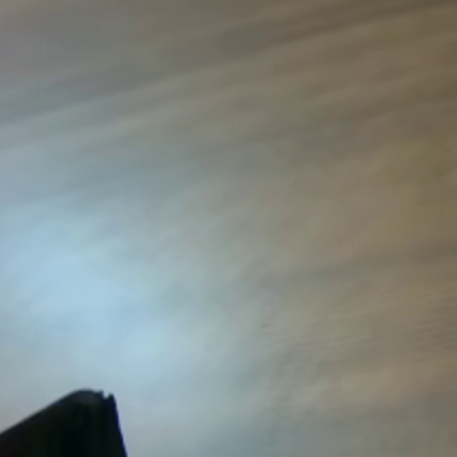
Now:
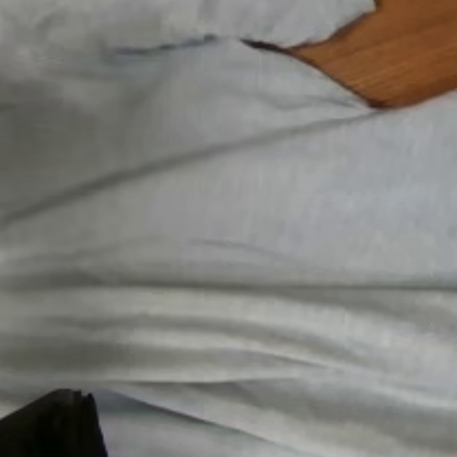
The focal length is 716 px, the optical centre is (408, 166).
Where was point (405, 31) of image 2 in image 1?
[408, 256]
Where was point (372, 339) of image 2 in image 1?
out of view
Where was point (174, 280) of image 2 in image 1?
out of view
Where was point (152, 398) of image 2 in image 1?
out of view
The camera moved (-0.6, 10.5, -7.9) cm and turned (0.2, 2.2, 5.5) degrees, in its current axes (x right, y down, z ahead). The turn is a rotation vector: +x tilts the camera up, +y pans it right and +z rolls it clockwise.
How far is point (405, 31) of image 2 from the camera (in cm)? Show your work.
Same point in image 1: (408, 256)
Lens distortion: small
Without the rotation = (408, 256) rotated by (-0.2, -2.2, -5.5) degrees = (389, 259)
Shift in y = 259 - 31 = 228 px
Pixels from centre = 259 - 166 = 93 px
Depth = (focal length × move down - pixels from centre × move ahead) / shift = (716 × 10.5 - 93 × (-7.9)) / 228 = (7518 - (-734.7)) / 228 = 8252.7 / 228 = 36.2 cm
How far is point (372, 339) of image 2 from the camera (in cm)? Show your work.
Same point in image 1: out of view, so can't triangulate
Estimated depth ≈ 34.6 cm
